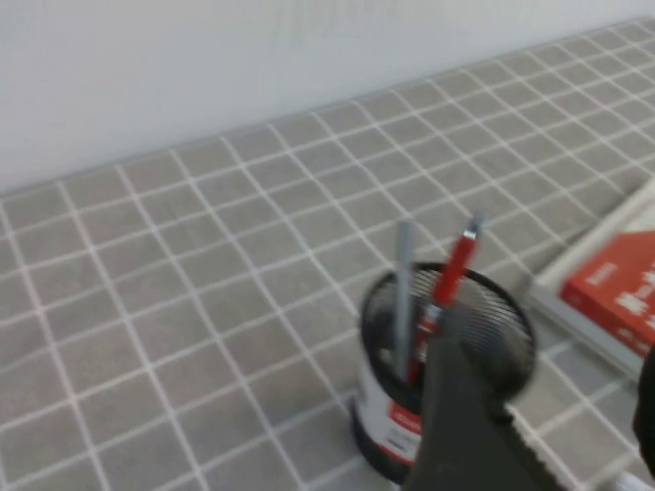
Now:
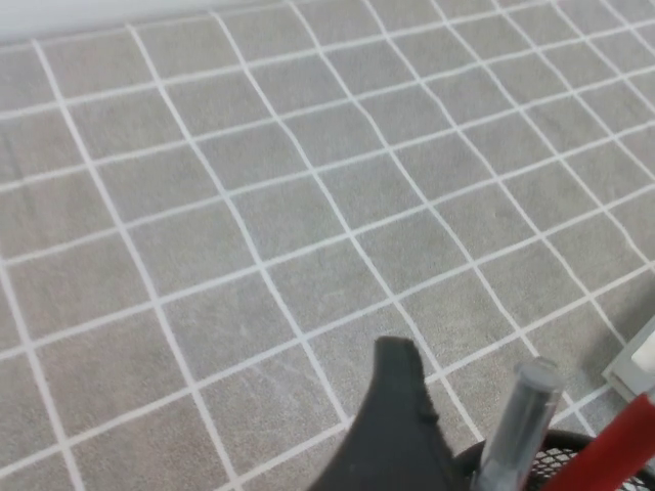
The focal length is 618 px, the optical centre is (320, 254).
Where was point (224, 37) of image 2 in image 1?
[277, 136]
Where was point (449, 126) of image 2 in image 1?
[419, 171]
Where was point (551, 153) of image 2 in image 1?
[487, 180]
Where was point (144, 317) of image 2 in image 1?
[248, 279]
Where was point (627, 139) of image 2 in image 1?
[542, 167]
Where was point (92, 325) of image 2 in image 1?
[222, 285]
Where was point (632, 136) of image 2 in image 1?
[545, 164]
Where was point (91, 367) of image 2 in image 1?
[224, 304]
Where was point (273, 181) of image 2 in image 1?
[313, 209]
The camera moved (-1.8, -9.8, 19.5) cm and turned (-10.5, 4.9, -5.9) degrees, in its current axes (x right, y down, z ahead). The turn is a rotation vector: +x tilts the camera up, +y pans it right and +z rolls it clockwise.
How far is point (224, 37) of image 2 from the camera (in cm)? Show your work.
Match in image 1: (277, 136)
Lens distortion: small
Without the rotation = (277, 136) rotated by (10.5, -4.9, 5.9) degrees = (239, 4)
Disparity in y = 4 - 37 = -33 px
Pixels from centre = 4 - 254 = -250 px
Depth = (focal length * move down - pixels from centre * move ahead) / disparity = (618 * (-9.8) - (-250) * 19.5) / (-33) = (-6056.4 - (-4875)) / (-33) = -1181.4 / (-33) = 35.8 cm
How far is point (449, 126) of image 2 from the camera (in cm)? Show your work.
Match in image 1: (419, 171)
Lens distortion: small
Without the rotation = (419, 171) rotated by (10.5, -4.9, 5.9) degrees = (382, 62)
Disparity in x = 382 - 449 = -67 px
Pixels from centre = 382 - 320 = 62 px
Depth = (focal length * move right - pixels from centre * move ahead) / disparity = (618 * (-1.8) - 62 * 19.5) / (-67) = (-1112.4 - 1209) / (-67) = -2321.4 / (-67) = 34.6 cm
